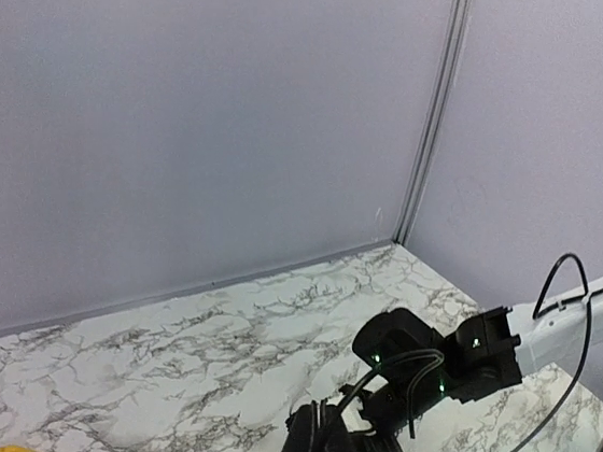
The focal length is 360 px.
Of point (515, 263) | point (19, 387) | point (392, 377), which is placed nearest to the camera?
point (392, 377)

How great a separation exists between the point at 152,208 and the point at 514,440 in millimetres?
718

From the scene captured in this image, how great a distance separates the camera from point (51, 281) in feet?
1.730

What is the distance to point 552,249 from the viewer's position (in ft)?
2.135

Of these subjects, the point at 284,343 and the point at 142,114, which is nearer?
the point at 142,114

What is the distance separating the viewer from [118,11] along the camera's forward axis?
0.405m

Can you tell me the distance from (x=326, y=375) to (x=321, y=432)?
51.6cm

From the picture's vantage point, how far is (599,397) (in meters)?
0.552

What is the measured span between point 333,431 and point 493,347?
0.291m

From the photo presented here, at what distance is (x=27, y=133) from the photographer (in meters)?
0.412

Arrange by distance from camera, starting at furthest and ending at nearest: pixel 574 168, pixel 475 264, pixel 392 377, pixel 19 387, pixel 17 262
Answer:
pixel 475 264 > pixel 574 168 > pixel 17 262 > pixel 19 387 > pixel 392 377

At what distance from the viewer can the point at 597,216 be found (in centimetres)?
55.7

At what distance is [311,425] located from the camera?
78 mm

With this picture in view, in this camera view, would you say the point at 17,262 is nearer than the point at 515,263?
Yes

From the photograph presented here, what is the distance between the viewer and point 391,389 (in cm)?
35.5

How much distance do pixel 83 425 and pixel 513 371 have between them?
539mm

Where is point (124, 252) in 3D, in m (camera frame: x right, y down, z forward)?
(-0.313, 0.045, 0.590)

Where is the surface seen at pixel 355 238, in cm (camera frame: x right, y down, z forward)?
(13.8, 3.1, 92.0)

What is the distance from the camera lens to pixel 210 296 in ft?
2.248

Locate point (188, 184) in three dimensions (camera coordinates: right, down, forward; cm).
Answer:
(-19.4, -7.1, 60.4)

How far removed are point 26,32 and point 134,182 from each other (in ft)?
0.958

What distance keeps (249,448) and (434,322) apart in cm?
45.3

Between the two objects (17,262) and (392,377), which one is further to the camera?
(17,262)
